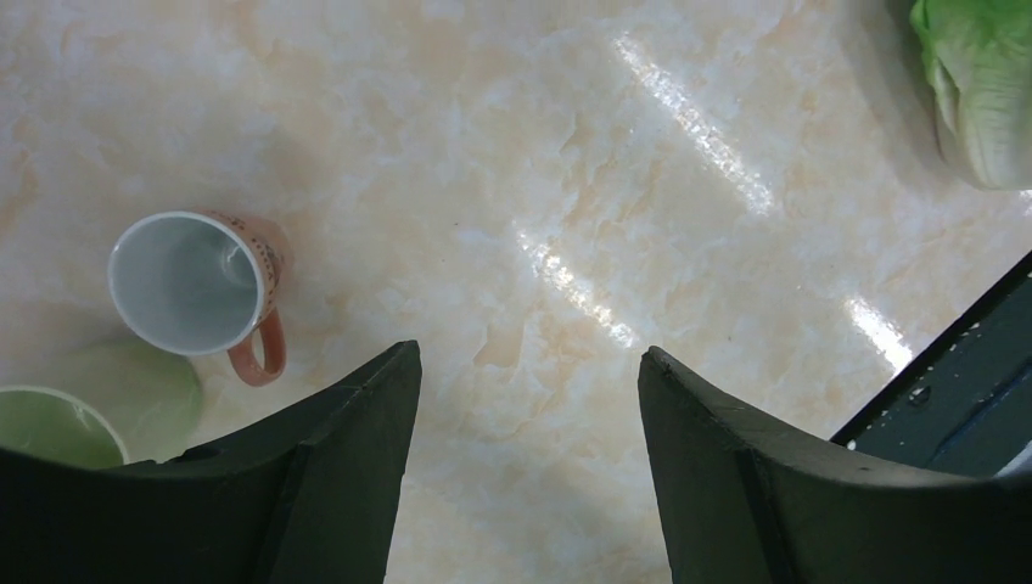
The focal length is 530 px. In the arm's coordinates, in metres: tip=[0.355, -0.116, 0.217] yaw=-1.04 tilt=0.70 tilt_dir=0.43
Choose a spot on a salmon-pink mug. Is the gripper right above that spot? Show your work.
Salmon-pink mug: pixel (198, 262)
Where the gripper would land: (499, 268)
Error right in the image ≈ -0.173 m
Error up in the image ≈ 0.010 m
Image right, in the arm's axes = (cos(yaw), sin(yaw)) = (cos(-1.04), sin(-1.04)) = (0.506, -0.862)
Image up, in the arm's axes = (-sin(yaw), cos(yaw)) = (0.862, 0.506)
Move = error right × image right + error up × image up = -0.173 × (0.506, -0.862) + 0.010 × (0.862, 0.506) = (-0.079, 0.154) m
Goal = tip + move = (0.355, -0.116) + (-0.079, 0.154) = (0.276, 0.038) m
Length of the move = √((-0.079)² + 0.154²) = 0.173 m
Lined up (within 0.02 m)? 0.173 ≥ 0.02, so no
